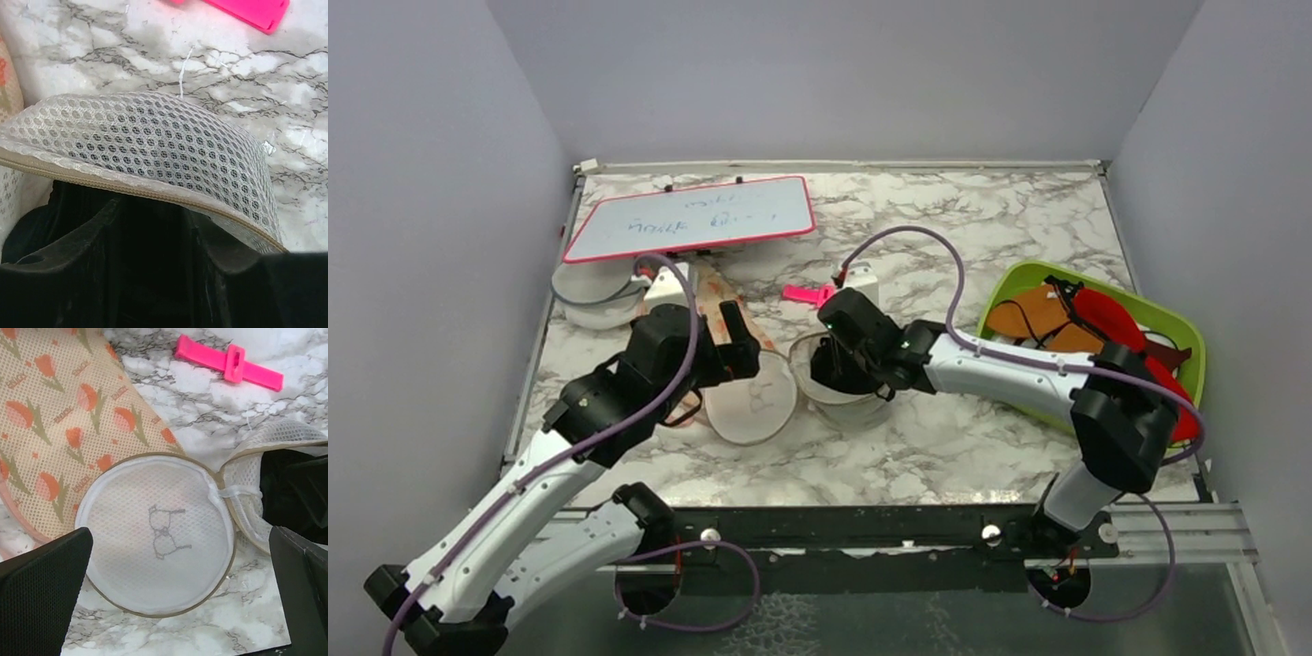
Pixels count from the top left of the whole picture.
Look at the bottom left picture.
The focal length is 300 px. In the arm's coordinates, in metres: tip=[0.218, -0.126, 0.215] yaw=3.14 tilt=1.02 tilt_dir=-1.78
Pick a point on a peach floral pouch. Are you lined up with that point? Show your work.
Peach floral pouch: at (39, 417)
Spot straight below the gripper: (136, 530)
Error right in the picture ≈ -0.097 m
Error up in the picture ≈ 0.115 m
Picture right, in the arm's axes = (cos(yaw), sin(yaw)) = (cos(3.14), sin(3.14)) = (-1.000, 0.002)
Picture up, in the arm's axes = (-sin(yaw), cos(yaw)) = (-0.002, -1.000)
Move = error right × picture right + error up × picture up = -0.097 × (-1.000, 0.002) + 0.115 × (-0.002, -1.000) = (0.097, -0.115) m
New position = tip + move = (0.218, -0.126) + (0.097, -0.115) = (0.315, -0.241) m
Distance to move = √(0.097² + (-0.115)²) = 0.150 m
Lined up (within 0.02 m)? 0.150 ≥ 0.02, so no
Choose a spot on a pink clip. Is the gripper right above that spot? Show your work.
Pink clip: at (230, 362)
Spot straight below the gripper: (136, 530)
Error right in the picture ≈ 0.123 m
Error up in the picture ≈ 0.219 m
Picture right, in the arm's axes = (cos(yaw), sin(yaw)) = (cos(3.14), sin(3.14)) = (-1.000, 0.002)
Picture up, in the arm's axes = (-sin(yaw), cos(yaw)) = (-0.002, -1.000)
Move = error right × picture right + error up × picture up = 0.123 × (-1.000, 0.002) + 0.219 × (-0.002, -1.000) = (-0.123, -0.219) m
New position = tip + move = (0.218, -0.126) + (-0.123, -0.219) = (0.095, -0.345) m
Distance to move = √((-0.123)² + (-0.219)²) = 0.251 m
Lined up (within 0.02 m)? 0.251 ≥ 0.02, so no
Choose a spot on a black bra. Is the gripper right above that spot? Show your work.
Black bra: at (275, 475)
Spot straight below the gripper: (136, 530)
Error right in the picture ≈ 0.147 m
Error up in the picture ≈ 0.060 m
Picture right, in the arm's axes = (cos(yaw), sin(yaw)) = (cos(3.14), sin(3.14)) = (-1.000, 0.002)
Picture up, in the arm's axes = (-sin(yaw), cos(yaw)) = (-0.002, -1.000)
Move = error right × picture right + error up × picture up = 0.147 × (-1.000, 0.002) + 0.060 × (-0.002, -1.000) = (-0.147, -0.060) m
New position = tip + move = (0.218, -0.126) + (-0.147, -0.060) = (0.071, -0.186) m
Distance to move = √((-0.147)² + (-0.060)²) = 0.159 m
Lined up (within 0.02 m)? 0.159 ≥ 0.02, so no
